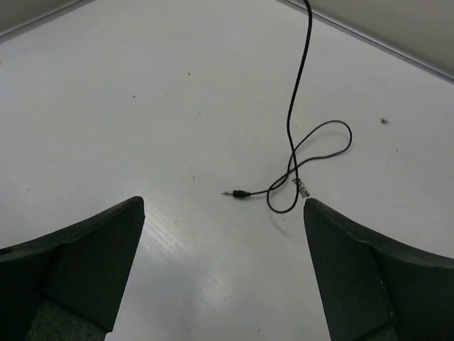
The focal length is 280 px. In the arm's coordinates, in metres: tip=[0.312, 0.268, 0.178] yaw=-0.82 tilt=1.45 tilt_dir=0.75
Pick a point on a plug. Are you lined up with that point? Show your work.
Plug: at (240, 192)
Spot straight below the gripper: (227, 274)
Gap right in the image ≈ 0.012 m
Gap up in the image ≈ 0.091 m
Image right, in the arm's axes = (cos(yaw), sin(yaw)) = (cos(-0.82), sin(-0.82)) = (0.682, -0.731)
Image up, in the arm's axes = (-sin(yaw), cos(yaw)) = (0.731, 0.682)
Move = gap right * image right + gap up * image up = 0.012 * (0.682, -0.731) + 0.091 * (0.731, 0.682) = (0.075, 0.053) m
New position = tip + move = (0.312, 0.268) + (0.075, 0.053) = (0.387, 0.321) m
Distance to move = sqrt(0.075^2 + 0.053^2) = 0.092 m
Lined up (within 0.02 m)? 0.092 >= 0.02, so no
